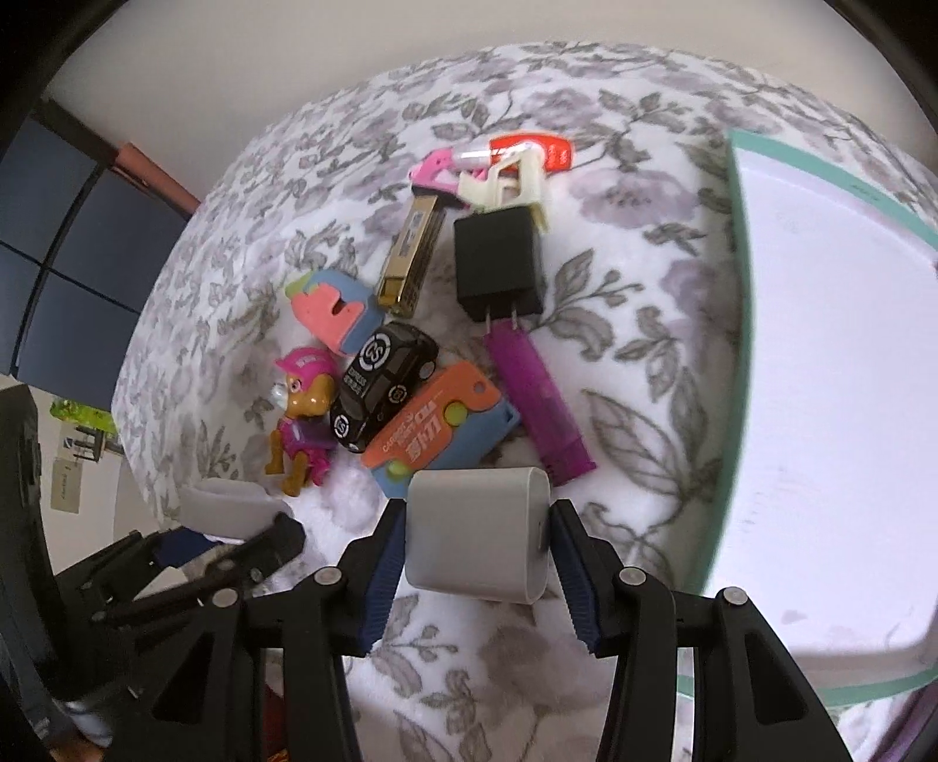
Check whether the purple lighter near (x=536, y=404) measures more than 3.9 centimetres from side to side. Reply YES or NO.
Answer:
NO.
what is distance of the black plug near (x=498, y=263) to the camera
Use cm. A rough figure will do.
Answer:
16 centimetres.
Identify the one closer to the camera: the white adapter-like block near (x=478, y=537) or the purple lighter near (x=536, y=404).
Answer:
The white adapter-like block.
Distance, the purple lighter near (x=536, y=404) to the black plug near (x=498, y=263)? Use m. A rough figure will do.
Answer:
0.07 metres.
